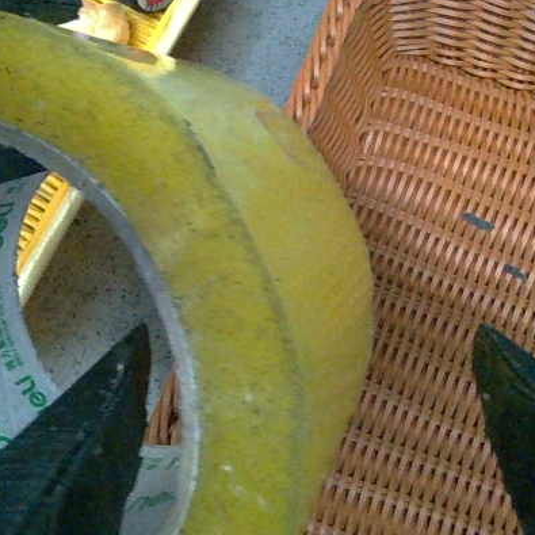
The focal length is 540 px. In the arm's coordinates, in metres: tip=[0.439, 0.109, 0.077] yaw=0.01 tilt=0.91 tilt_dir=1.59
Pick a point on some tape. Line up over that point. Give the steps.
Tape: at (228, 213)
Spot straight below the gripper: (300, 337)
Offset right in the picture ≈ -0.012 m
Offset up in the picture ≈ 0.009 m
Picture right, in the arm's axes = (cos(yaw), sin(yaw)) = (cos(0.01), sin(0.01)) = (1.000, 0.010)
Picture up, in the arm's axes = (-sin(yaw), cos(yaw)) = (-0.010, 1.000)
Move = offset right · picture right + offset up · picture up = -0.012 · (1.000, 0.010) + 0.009 · (-0.010, 1.000) = (-0.012, 0.009) m
New position = tip + move = (0.439, 0.109) + (-0.012, 0.009) = (0.427, 0.118) m
Length of the move = √((-0.012)² + 0.009²) = 0.015 m
Lined up before moving (within 0.02 m)? 0.015 < 0.02, so yes
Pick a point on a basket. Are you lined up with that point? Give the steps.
Basket: at (490, 95)
Spot straight below the gripper: (300, 337)
Offset right in the picture ≈ 0.119 m
Offset up in the picture ≈ 0.159 m
Picture right, in the arm's axes = (cos(yaw), sin(yaw)) = (cos(0.01), sin(0.01)) = (1.000, 0.010)
Picture up, in the arm's axes = (-sin(yaw), cos(yaw)) = (-0.010, 1.000)
Move = offset right · picture right + offset up · picture up = 0.119 · (1.000, 0.010) + 0.159 · (-0.010, 1.000) = (0.117, 0.160) m
New position = tip + move = (0.439, 0.109) + (0.117, 0.160) = (0.556, 0.269) m
Length of the move = √(0.117² + 0.160²) = 0.198 m
Lined up (within 0.02 m)? 0.198 ≥ 0.02, so no
